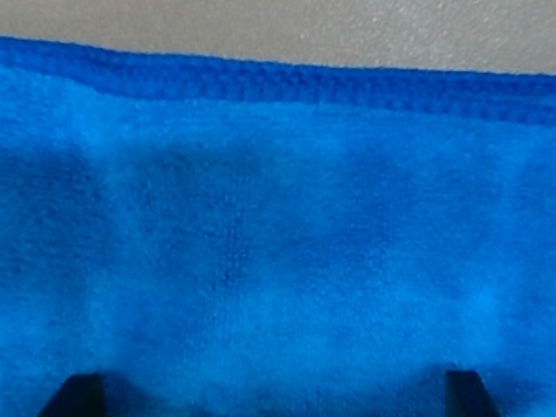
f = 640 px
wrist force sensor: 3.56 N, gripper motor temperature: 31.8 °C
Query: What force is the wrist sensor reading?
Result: 3.56 N
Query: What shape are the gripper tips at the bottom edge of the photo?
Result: They look like dark wedges with slanted outer sides.
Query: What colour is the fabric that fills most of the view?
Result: The fabric is bright blue.
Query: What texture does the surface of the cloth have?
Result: soft and fuzzy
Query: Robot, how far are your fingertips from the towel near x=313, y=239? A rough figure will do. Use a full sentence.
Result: The towel near x=313, y=239 is located 5 cm from the end effector's fingertips.
